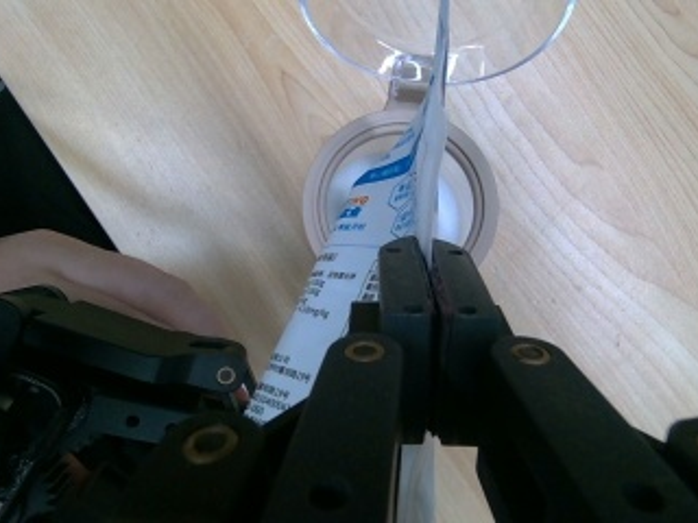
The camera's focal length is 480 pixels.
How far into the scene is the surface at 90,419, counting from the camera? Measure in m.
About 0.127 m
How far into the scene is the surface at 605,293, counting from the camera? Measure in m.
About 0.275 m
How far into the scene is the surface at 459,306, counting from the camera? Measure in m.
About 0.082 m
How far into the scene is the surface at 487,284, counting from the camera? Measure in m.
About 0.277 m
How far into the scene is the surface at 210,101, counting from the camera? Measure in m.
About 0.286 m
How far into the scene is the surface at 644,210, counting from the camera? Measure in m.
About 0.274 m
